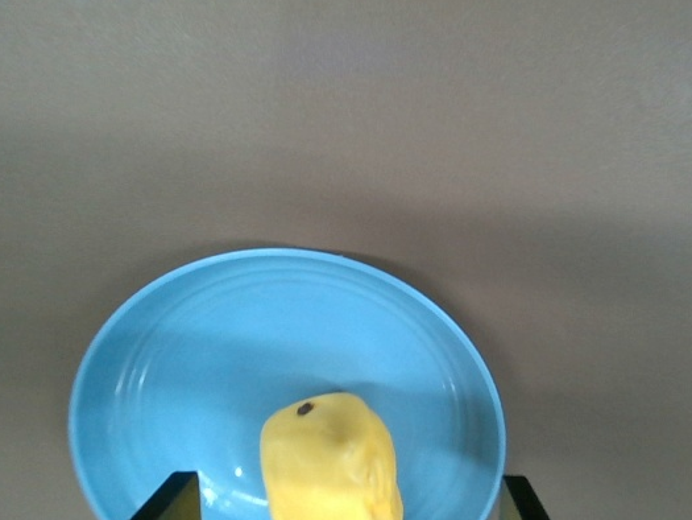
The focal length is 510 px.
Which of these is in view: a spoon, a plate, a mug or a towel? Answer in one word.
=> Plate
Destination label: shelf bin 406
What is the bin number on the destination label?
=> Bin 406
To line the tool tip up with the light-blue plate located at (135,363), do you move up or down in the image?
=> Up
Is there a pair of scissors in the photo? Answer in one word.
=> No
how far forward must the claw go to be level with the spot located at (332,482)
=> 4.3 cm
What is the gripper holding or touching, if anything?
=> The gripper's jaws are open and don't appear to be holding anything.
